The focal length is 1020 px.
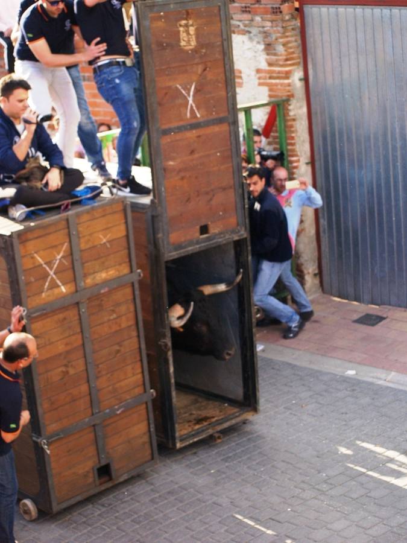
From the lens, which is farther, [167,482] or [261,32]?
[261,32]

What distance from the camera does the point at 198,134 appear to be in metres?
8.66

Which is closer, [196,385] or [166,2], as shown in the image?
[166,2]

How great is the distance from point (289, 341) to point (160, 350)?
3121mm

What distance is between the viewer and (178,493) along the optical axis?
332 inches

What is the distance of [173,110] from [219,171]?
28.3 inches

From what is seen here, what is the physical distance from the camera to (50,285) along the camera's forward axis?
780cm

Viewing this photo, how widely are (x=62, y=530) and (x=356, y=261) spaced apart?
224 inches

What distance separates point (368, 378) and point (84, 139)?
3.76m

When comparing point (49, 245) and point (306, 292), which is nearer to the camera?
point (49, 245)

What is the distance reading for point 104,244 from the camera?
8109 mm

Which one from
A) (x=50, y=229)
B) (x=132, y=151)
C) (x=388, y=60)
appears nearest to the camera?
(x=50, y=229)

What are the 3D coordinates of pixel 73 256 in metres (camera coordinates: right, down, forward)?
(-1.01, -0.11, 7.90)

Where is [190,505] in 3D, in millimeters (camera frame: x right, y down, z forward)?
(-107, 1888, 8219)

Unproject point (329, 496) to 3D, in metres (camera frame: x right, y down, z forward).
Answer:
(1.01, 1.80, 8.16)

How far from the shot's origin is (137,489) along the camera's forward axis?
338 inches

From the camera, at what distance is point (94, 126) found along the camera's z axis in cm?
1029

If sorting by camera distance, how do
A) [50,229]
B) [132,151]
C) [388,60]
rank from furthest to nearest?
[388,60] > [132,151] > [50,229]

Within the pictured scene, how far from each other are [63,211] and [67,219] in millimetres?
168

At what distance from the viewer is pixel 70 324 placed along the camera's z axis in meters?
7.98

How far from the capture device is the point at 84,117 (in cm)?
1018

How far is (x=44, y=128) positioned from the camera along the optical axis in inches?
343

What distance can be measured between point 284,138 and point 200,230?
153 inches
